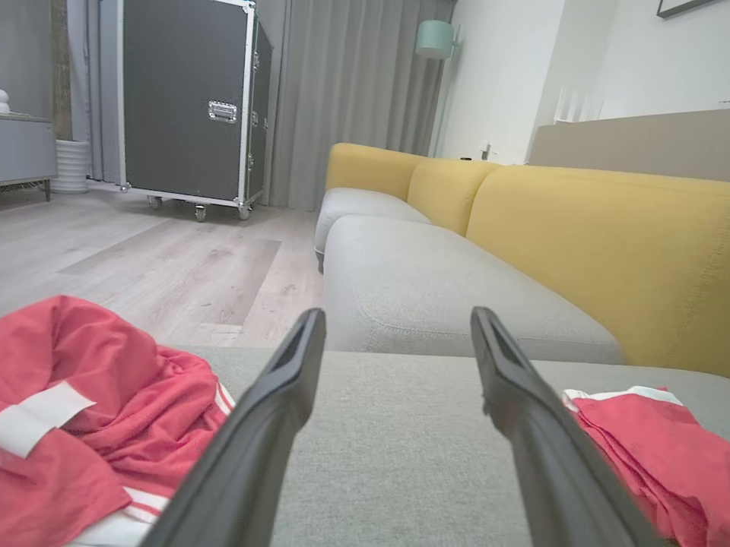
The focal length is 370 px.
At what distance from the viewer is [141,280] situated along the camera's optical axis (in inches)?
57.80

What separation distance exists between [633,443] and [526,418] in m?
0.273

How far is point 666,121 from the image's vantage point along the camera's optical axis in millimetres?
1066

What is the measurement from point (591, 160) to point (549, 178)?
14.94 inches

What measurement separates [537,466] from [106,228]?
2428mm

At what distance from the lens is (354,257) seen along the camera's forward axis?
0.959 meters

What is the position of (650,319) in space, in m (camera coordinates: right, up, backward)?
(0.580, -0.093, -0.699)

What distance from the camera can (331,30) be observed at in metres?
3.206

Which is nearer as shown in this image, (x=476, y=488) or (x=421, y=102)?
(x=476, y=488)

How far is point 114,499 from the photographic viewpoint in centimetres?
19.4

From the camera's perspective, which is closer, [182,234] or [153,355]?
[153,355]

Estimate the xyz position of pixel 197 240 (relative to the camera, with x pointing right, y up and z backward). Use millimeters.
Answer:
(-904, 177, -2098)

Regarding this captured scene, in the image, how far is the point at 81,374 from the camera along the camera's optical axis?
253 millimetres

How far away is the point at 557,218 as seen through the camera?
1.050m

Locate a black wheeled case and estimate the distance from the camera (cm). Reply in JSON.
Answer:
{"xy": [182, 99], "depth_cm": 226.0}

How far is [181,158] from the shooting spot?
7.737ft

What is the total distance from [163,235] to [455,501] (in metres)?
2.194

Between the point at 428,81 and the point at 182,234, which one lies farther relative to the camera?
the point at 428,81
